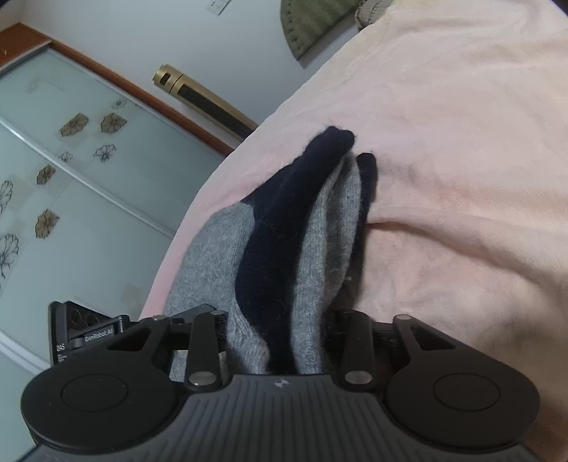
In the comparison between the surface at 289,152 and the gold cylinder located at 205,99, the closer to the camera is the surface at 289,152.
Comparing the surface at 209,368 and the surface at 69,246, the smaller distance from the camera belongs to the surface at 209,368.
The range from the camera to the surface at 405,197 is 12.5 centimetres.
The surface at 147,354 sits 6.3 centimetres from the camera.
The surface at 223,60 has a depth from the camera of 118.1 centimetres.
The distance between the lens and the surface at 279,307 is 10.1 centimetres.
